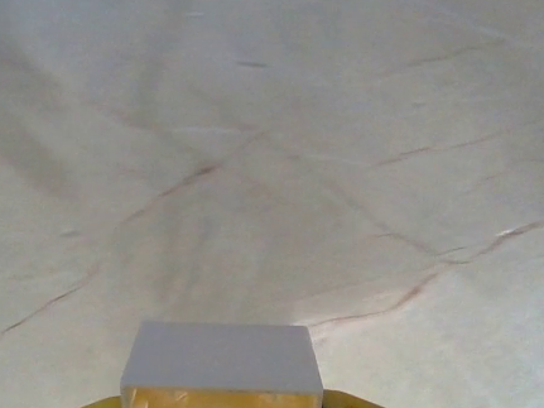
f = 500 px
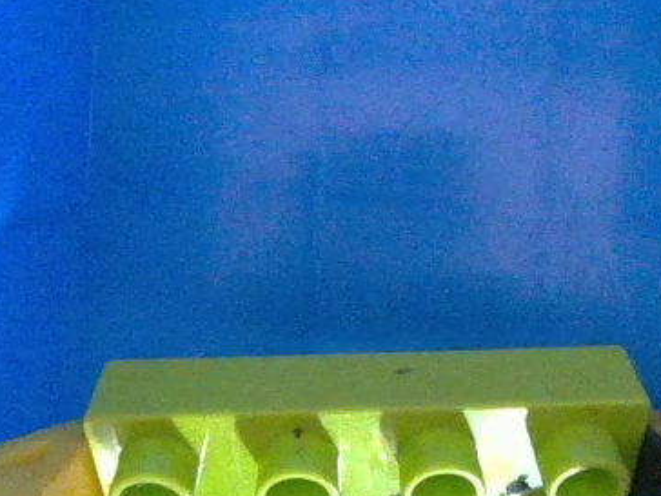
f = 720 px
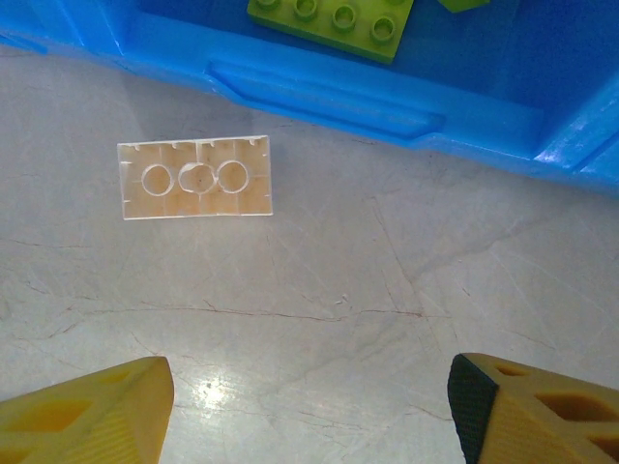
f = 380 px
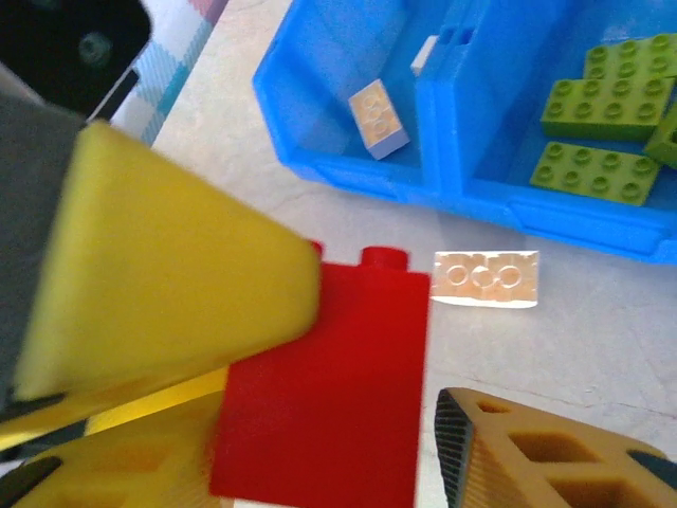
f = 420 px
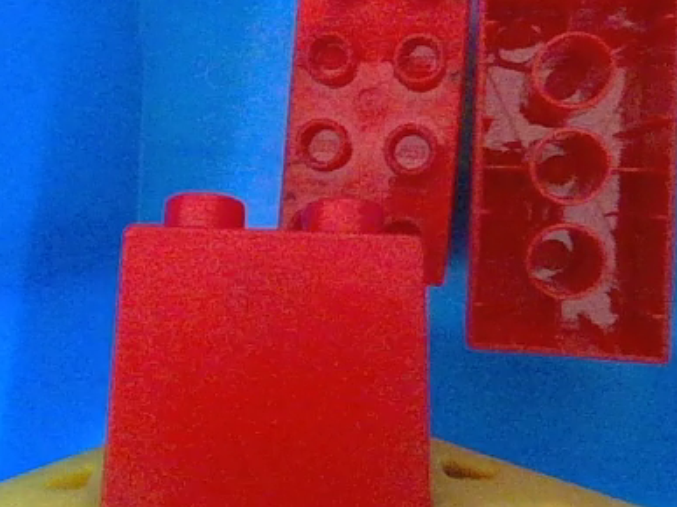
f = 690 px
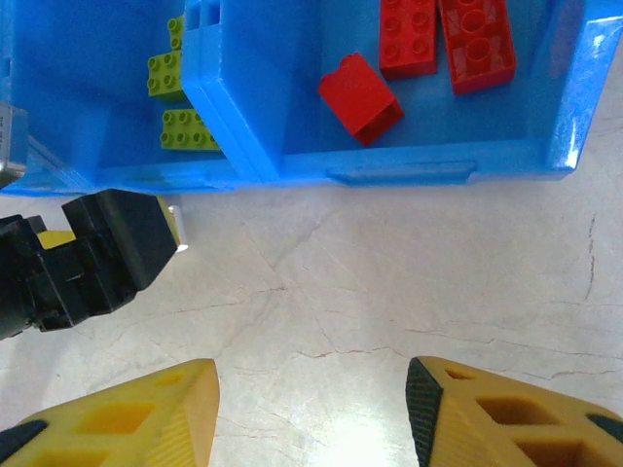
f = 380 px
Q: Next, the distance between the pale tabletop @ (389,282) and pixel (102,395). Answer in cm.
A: approximately 19.6 cm
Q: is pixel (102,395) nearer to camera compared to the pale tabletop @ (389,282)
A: yep
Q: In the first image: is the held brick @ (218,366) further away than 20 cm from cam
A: nope
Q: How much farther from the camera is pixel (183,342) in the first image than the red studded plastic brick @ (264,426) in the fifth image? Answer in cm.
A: 2.1 cm
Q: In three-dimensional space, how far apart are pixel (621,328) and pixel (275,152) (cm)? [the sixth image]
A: approximately 20.2 cm
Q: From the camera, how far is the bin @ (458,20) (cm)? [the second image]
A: approximately 12.4 cm
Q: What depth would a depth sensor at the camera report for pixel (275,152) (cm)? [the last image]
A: approximately 20.6 cm
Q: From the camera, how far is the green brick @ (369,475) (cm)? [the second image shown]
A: approximately 8.4 cm
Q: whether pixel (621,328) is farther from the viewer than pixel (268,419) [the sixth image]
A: nope
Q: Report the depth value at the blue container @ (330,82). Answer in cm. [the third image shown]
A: approximately 11.4 cm
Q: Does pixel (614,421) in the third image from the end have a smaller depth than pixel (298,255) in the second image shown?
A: nope
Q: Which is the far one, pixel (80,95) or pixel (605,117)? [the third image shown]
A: pixel (80,95)
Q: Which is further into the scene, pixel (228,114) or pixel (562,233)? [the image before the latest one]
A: pixel (228,114)
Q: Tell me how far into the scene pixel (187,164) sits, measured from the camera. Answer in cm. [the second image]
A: approximately 13.1 cm
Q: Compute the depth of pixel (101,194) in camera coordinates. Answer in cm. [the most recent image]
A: approximately 20.2 cm
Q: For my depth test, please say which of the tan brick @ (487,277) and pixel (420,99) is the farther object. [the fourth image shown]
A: the tan brick @ (487,277)
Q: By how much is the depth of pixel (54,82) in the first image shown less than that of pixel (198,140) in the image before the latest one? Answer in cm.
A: 5.3 cm
